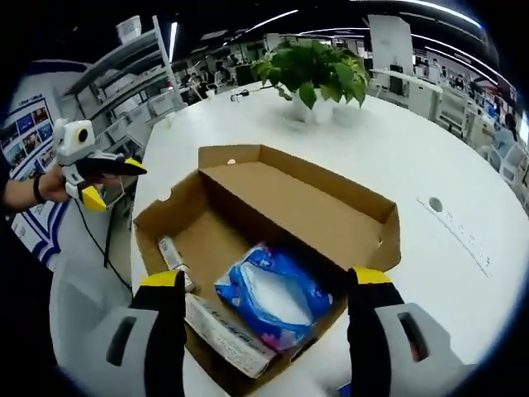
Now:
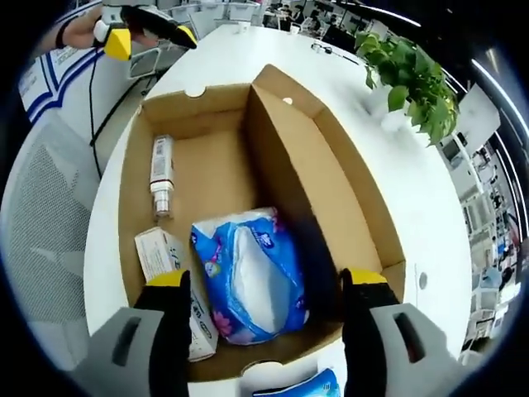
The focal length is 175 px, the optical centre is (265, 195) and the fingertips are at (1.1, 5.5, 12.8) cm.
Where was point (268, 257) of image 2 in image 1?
[272, 273]
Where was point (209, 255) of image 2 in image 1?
[232, 295]
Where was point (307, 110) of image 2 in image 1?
[250, 158]
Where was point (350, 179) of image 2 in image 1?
[314, 185]
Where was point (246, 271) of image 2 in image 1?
[263, 291]
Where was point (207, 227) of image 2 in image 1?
[223, 279]
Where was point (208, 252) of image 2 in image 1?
[231, 293]
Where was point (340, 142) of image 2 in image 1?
[291, 163]
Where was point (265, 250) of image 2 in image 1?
[267, 269]
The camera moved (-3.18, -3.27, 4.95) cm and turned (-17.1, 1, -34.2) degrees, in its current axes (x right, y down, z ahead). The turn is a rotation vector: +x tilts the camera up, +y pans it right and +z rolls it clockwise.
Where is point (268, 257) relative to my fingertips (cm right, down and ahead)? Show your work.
In image 1: (272, 273)
Lens distortion: small
Without the rotation = (272, 273) rotated by (17.1, -1, 34.2) degrees = (242, 210)
Disparity in y = 210 − 257 = -47 px
Pixels from centre = 210 − 195 = 15 px
Depth = (focal length × move down − pixels from centre × move ahead) ÷ disparity = (175 × (-3.27) − 15 × 4.95) ÷ (-47) = (-572.25 − 74.25) ÷ (-47) = -646.5 ÷ (-47) = 13.8 cm
Right of the camera ≈ 0.2 cm
Down from the camera ≈ 5.1 cm
From the fingertips = (right, down, depth) − fingertips = (0.2, 5.1, 13.8) − (1.1, 5.5, 12.8) = (-0.9, -0.4, 1.0) cm
Would closing now pinch that exact spot? maybe
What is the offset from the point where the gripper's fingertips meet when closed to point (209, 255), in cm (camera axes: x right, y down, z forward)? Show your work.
In image 1: (232, 295)
Lens distortion: too large to triangulate
Depth by eye ≈ 14.7 cm
Right of the camera ≈ -5.1 cm
Down from the camera ≈ 5.6 cm
From the fingertips = (right, down, depth) − fingertips = (-5.1, 5.6, 14.7) − (1.1, 5.5, 12.8) = (-6.2, 0.1, 1.9) cm
Would closing now pinch that exact spot? no
